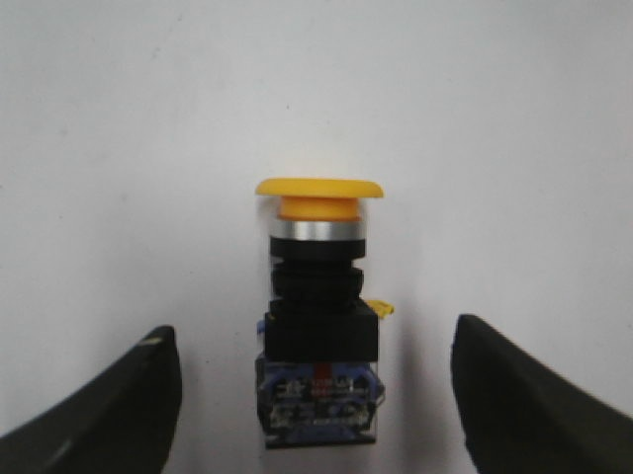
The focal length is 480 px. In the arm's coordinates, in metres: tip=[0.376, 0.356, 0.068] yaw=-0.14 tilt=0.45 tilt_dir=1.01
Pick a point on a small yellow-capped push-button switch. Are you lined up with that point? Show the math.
Small yellow-capped push-button switch: at (309, 197)
Going straight down, the gripper lands at: (313, 348)
Offset right in the picture ≈ -0.001 m
Offset up in the picture ≈ 0.040 m
Picture right, in the arm's axes = (cos(yaw), sin(yaw)) = (cos(-0.14), sin(-0.14)) = (0.990, -0.140)
Picture up, in the arm's axes = (-sin(yaw), cos(yaw)) = (0.140, 0.990)
Move = offset right × picture right + offset up × picture up = -0.001 × (0.990, -0.140) + 0.040 × (0.140, 0.990) = (0.005, 0.040) m
New position = tip + move = (0.376, 0.356) + (0.005, 0.040) = (0.381, 0.396) m
Distance to move = √(0.005² + 0.040²) = 0.040 m
Lined up (within 0.02 m)? 0.040 ≥ 0.02, so no
